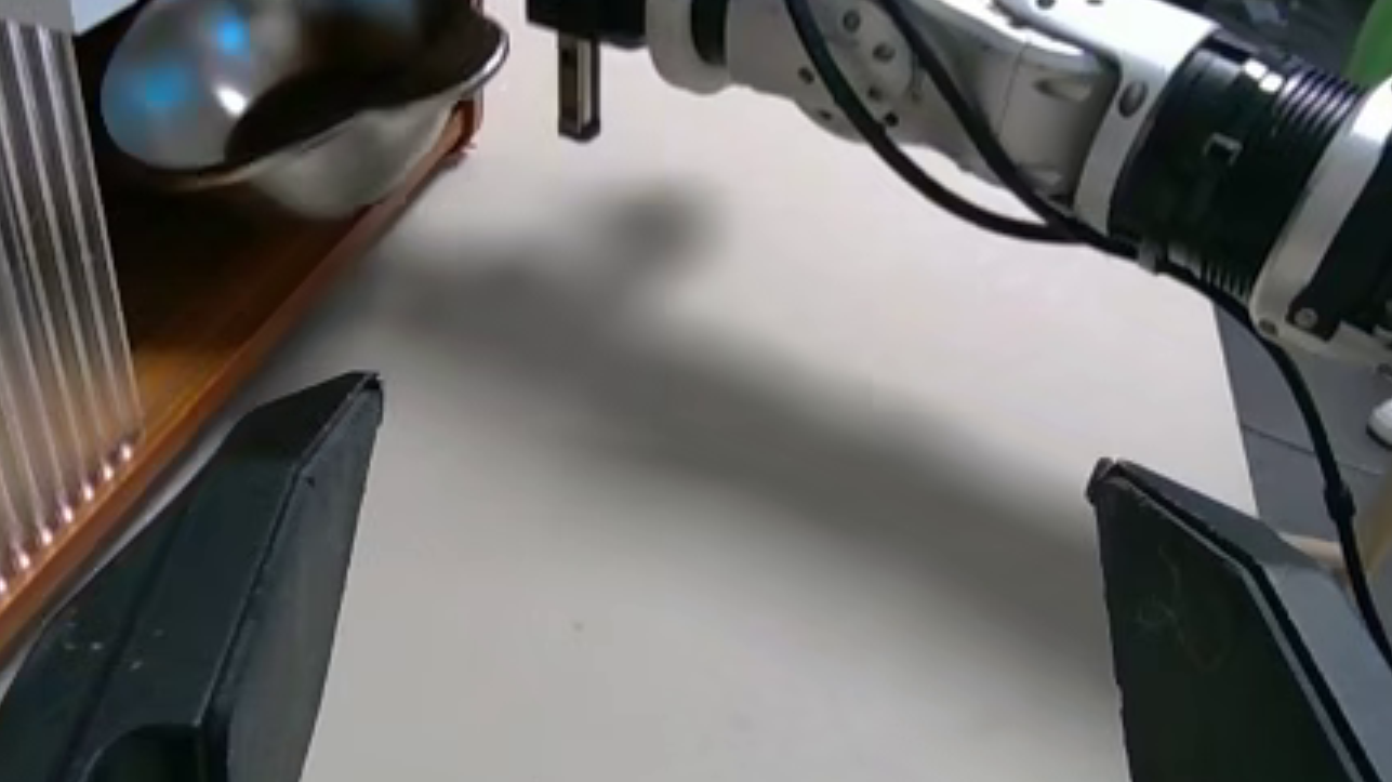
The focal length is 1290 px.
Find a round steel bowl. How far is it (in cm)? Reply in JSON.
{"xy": [293, 76], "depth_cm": 40.3}
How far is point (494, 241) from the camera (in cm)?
43.3
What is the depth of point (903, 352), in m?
0.398
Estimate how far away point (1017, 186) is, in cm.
32.3
